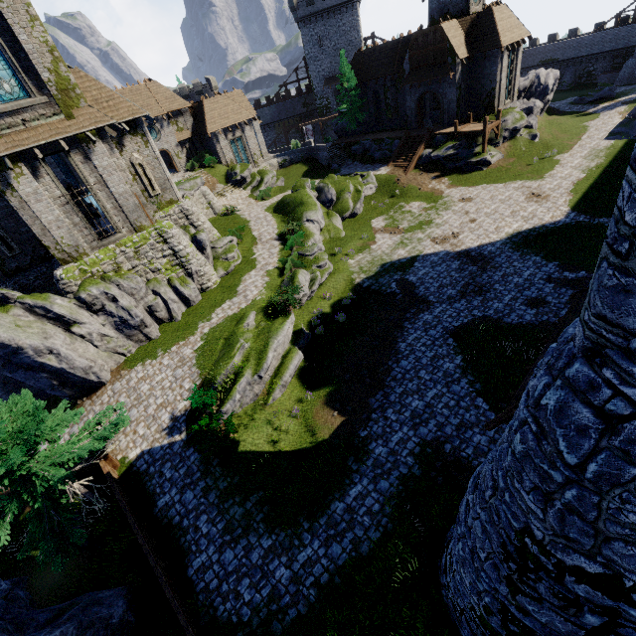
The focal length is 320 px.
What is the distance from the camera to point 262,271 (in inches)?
918

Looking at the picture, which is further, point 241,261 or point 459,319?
point 241,261

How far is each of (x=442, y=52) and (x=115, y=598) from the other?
4710 centimetres

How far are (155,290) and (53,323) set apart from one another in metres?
5.44

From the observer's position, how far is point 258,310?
19812mm

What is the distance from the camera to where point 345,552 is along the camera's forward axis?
10883 millimetres

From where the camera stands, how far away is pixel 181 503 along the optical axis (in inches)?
507

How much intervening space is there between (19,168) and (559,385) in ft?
74.8

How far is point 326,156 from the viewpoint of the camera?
1688 inches

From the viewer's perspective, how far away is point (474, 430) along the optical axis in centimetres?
1298

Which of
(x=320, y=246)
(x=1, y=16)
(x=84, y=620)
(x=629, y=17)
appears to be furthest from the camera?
(x=629, y=17)

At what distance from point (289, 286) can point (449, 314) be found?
968 centimetres

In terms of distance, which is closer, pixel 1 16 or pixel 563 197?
pixel 1 16

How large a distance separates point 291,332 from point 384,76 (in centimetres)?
3950

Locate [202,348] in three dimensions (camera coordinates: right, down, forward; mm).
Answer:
(-6513, 1705, 17891)

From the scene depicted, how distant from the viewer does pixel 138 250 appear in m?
20.1

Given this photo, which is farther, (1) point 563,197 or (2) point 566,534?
(1) point 563,197

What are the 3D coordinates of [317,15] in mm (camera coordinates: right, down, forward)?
(-81, -49392, 51906)

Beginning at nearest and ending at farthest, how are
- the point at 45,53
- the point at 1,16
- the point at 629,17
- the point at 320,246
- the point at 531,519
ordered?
the point at 531,519, the point at 1,16, the point at 45,53, the point at 320,246, the point at 629,17

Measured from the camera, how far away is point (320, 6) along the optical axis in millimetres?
50906

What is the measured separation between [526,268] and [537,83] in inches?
1253

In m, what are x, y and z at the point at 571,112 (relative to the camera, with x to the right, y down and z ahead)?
(34.01, -27.49, 42.59)

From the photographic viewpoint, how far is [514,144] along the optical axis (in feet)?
111
